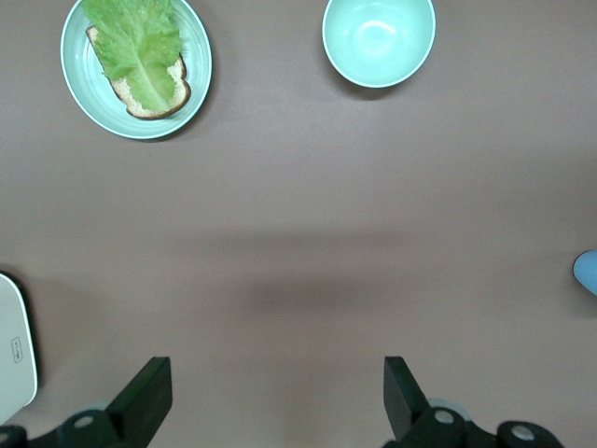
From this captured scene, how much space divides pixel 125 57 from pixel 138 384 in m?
0.467

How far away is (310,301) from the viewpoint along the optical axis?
556mm

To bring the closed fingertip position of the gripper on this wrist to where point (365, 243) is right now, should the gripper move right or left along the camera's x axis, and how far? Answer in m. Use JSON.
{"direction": "right", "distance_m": 0.105}

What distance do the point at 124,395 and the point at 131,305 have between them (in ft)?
1.628

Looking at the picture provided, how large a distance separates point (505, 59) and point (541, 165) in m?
0.156

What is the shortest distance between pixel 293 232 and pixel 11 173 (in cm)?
42.4

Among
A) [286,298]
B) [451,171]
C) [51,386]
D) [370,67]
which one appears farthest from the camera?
[51,386]

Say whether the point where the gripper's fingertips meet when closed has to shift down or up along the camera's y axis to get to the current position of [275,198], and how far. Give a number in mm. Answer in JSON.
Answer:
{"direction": "up", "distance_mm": 105}

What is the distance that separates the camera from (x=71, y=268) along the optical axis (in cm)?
55.5

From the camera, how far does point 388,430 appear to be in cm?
59.7

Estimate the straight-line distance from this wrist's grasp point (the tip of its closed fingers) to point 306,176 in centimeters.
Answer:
38.0

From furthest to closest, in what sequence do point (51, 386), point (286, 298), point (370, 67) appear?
1. point (51, 386)
2. point (286, 298)
3. point (370, 67)

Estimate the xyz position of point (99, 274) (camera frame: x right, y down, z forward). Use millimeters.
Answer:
(-313, 72, 556)

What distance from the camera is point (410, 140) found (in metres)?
0.506

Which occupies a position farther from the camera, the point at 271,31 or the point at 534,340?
the point at 534,340

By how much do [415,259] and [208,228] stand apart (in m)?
0.312

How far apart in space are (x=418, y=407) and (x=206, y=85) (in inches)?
18.46

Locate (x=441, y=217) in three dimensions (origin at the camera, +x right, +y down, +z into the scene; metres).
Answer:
(0.204, -0.016, 0.525)

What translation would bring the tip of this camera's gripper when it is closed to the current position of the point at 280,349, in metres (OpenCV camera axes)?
(-0.023, 0.130, 0.408)

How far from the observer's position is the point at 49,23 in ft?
1.602

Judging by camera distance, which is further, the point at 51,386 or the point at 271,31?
the point at 51,386

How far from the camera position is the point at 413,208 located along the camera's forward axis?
1.720 ft

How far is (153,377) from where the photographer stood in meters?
0.133

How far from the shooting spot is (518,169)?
510mm

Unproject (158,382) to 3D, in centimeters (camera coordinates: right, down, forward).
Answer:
(-5.5, 5.9, 13.7)

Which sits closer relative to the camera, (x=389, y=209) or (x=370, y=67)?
(x=370, y=67)

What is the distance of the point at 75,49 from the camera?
18.90 inches
